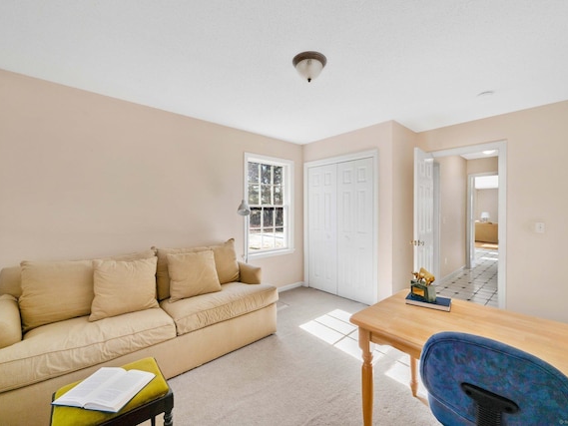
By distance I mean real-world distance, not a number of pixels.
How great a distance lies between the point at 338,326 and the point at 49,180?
10.9 feet

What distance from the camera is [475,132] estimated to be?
319cm

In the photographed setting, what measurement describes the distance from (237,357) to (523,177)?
3712 millimetres

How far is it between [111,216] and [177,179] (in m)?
0.81

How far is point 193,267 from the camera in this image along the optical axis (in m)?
2.64

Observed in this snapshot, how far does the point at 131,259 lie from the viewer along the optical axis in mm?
2565

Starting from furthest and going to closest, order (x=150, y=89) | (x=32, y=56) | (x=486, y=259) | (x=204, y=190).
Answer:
(x=486, y=259), (x=204, y=190), (x=150, y=89), (x=32, y=56)

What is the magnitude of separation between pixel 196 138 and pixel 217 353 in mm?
2519

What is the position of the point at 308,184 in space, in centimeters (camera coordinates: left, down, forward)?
(-45, -51, 441)

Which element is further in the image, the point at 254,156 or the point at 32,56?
the point at 254,156

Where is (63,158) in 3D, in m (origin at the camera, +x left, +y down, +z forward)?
(2.09, -0.52, 2.47)

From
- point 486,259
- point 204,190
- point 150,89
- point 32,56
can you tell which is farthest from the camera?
point 486,259

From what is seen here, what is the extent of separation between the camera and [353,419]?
5.41ft

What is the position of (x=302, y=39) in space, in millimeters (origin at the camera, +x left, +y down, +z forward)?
(-134, -1201, 1734)

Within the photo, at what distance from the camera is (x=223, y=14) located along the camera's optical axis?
5.06ft

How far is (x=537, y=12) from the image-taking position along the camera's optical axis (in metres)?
1.44

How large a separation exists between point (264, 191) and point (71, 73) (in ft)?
8.47

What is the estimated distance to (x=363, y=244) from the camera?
3.63m

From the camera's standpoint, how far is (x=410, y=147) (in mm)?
3622

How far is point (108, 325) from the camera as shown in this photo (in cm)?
195

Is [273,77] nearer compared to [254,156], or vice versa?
[273,77]

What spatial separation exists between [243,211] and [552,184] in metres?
3.49
